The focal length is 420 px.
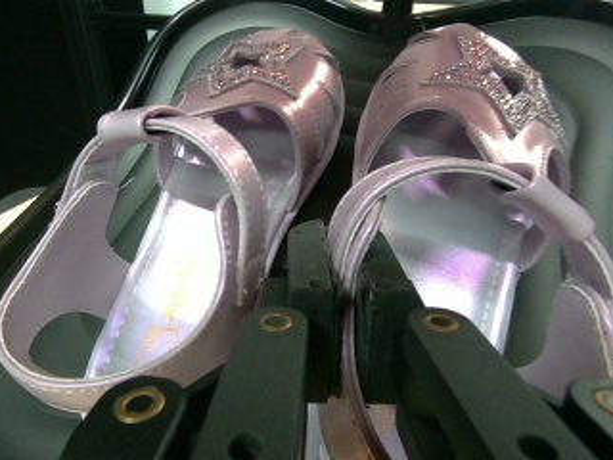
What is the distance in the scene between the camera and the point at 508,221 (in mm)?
126

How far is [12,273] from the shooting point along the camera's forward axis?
0.174 metres

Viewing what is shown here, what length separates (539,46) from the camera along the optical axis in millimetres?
203

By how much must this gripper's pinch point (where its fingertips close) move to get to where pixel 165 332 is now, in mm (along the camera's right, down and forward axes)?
(-52, 27, 22)

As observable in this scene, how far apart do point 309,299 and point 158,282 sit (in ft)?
0.306

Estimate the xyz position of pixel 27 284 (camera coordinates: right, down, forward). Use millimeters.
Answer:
(-67, 13, 98)

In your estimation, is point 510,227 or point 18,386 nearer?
point 510,227

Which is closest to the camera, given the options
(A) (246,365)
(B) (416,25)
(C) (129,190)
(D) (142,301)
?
(A) (246,365)

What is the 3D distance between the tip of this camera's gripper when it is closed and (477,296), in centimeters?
4.5

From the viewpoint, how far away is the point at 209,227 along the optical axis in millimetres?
164

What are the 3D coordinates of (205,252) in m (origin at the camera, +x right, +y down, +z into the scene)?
(-0.039, 0.008, 0.159)

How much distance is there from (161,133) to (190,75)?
0.531 ft

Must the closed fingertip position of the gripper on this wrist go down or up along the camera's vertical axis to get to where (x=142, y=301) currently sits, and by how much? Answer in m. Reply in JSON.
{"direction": "down", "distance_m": 0.019}

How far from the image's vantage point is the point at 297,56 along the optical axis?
15.8 centimetres

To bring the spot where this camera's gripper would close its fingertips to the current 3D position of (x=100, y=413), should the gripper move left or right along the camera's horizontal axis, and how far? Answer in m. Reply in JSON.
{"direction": "left", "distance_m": 0.033}

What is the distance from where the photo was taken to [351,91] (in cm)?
21.4

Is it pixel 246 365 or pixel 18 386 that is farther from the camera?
pixel 18 386

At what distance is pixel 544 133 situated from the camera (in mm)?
128

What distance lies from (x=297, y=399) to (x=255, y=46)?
140mm

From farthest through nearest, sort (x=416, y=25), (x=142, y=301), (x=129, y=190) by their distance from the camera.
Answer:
(x=416, y=25) > (x=129, y=190) > (x=142, y=301)

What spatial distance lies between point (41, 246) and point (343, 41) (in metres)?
0.192

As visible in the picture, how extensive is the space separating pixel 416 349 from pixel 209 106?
0.098m

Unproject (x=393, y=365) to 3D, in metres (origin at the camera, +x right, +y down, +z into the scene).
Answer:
(0.016, 0.026, 0.079)

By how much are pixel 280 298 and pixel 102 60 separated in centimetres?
153.7

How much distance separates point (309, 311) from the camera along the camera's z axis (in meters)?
0.080

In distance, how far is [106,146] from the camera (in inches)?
3.95

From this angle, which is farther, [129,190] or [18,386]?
[129,190]
